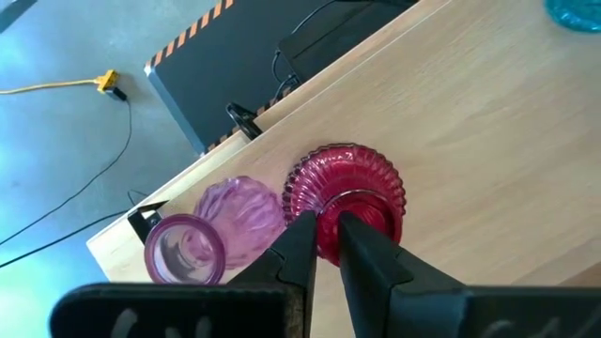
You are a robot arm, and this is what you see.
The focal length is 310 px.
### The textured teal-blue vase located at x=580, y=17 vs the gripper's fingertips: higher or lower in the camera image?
higher

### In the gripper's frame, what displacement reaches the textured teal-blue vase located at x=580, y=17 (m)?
right 0.168 m / up 0.082 m / forward 0.120 m

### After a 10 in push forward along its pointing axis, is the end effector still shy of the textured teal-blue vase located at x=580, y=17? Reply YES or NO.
NO

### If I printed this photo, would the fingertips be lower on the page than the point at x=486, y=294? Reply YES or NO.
NO

